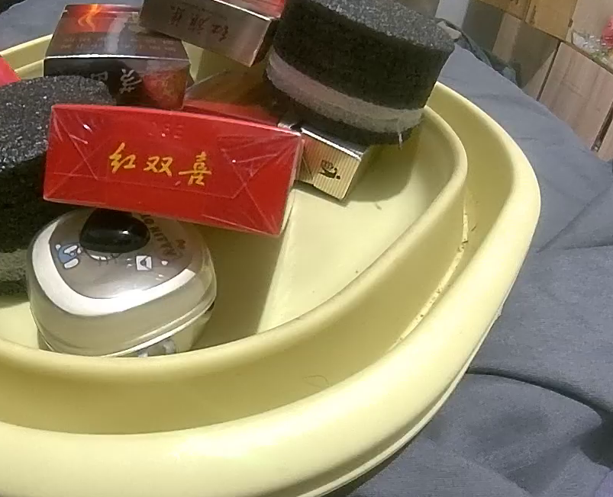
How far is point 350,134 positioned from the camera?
19.1cm

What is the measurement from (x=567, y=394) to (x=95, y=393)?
0.124 metres

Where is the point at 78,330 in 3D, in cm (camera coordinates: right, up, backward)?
(-5.2, -1.8, -9.8)

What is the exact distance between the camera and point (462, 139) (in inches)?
7.76

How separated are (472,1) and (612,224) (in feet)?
7.117

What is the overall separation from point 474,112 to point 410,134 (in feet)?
0.105

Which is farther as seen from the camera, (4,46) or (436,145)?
(4,46)

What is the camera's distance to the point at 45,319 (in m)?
0.099

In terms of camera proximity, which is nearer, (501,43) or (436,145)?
(436,145)

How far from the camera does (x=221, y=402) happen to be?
3.55 inches

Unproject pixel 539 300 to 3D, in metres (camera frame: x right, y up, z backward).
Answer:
(0.076, -0.013, -0.141)

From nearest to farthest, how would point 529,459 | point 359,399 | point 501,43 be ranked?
point 359,399 → point 529,459 → point 501,43

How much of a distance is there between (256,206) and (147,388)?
0.153 feet

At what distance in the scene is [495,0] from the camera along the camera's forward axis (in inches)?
68.33

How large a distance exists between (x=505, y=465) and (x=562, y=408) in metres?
0.025

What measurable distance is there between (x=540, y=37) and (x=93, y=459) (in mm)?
2080

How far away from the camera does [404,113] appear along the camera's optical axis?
19.0 cm

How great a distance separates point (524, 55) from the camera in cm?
173.6

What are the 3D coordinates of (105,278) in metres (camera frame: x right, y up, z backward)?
(-0.047, -0.006, -0.104)

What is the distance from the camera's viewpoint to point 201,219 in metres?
0.107

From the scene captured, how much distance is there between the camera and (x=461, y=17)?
1958 mm

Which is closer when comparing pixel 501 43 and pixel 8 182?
pixel 8 182

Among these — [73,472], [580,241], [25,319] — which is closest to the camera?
[73,472]
